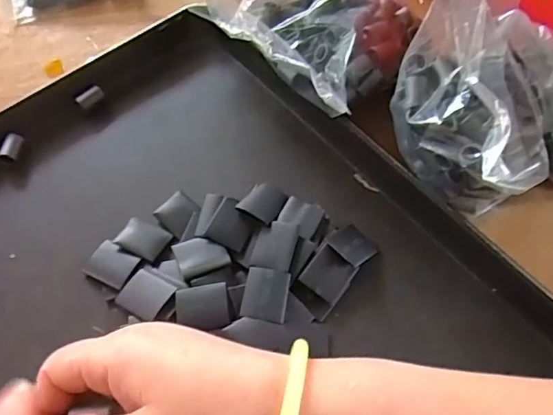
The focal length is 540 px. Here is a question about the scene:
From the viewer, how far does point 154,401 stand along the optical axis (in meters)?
0.206

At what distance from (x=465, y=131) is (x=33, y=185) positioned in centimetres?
29.0

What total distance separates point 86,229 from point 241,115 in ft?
0.451

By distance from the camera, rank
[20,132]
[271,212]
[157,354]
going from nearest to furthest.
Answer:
1. [157,354]
2. [271,212]
3. [20,132]

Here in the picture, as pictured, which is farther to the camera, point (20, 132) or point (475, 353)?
point (20, 132)

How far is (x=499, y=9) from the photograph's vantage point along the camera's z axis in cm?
29.0

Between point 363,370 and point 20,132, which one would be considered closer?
point 363,370

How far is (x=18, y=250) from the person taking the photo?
356mm

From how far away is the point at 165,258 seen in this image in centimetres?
34.8

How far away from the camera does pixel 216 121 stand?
15.84 inches

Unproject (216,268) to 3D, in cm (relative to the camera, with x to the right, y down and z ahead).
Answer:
(-3.7, 3.8, 33.2)

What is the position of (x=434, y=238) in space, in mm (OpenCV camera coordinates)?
(103, 20, 349)

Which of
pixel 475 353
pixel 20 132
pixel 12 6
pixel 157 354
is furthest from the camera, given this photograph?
pixel 12 6

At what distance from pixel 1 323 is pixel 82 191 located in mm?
99

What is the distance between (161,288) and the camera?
12.90 inches

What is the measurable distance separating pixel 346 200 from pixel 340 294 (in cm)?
7.2

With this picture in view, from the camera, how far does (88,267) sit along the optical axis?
34.7 centimetres

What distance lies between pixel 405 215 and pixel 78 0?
0.336m

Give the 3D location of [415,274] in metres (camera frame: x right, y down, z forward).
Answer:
(0.089, 0.043, 0.342)

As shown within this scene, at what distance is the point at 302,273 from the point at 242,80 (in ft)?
0.568

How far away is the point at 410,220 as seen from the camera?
35.9 cm

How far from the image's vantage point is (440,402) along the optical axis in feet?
0.702

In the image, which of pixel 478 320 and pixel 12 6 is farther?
pixel 12 6
